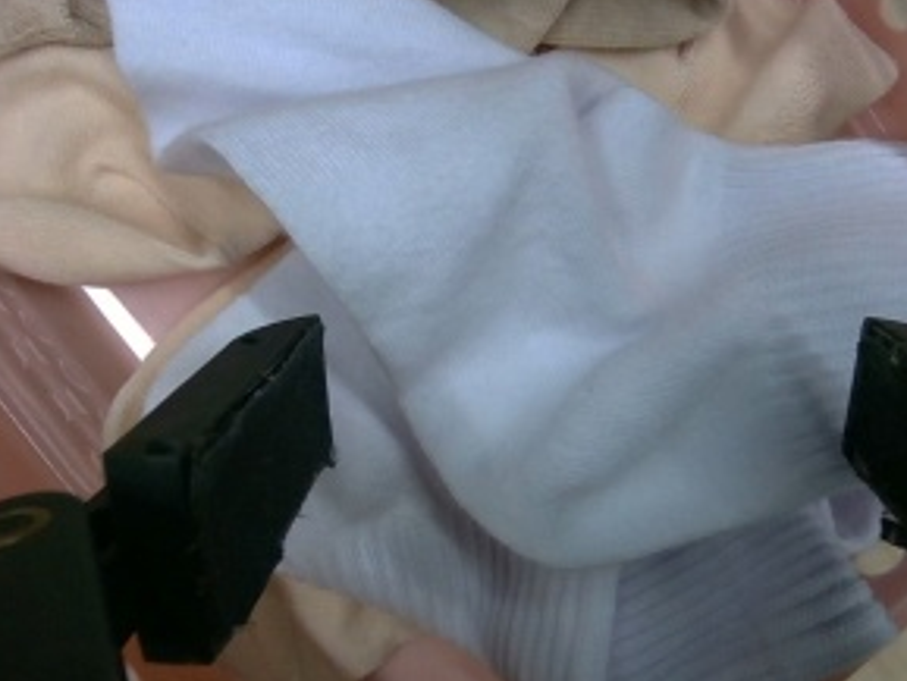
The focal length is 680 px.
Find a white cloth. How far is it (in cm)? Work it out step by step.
Pixel: (610, 277)
Edges: (463, 643), (634, 91)
Apparent span = √((634 - 463)² + (643 - 91)²) = 578 px
True span ≈ 10.2 cm
Depth = focal length · true span / apparent span = 680 · 10.2 / 578 = 12.0 cm
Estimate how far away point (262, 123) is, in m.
0.095
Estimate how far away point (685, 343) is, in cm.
11.0
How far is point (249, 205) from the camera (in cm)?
13.2
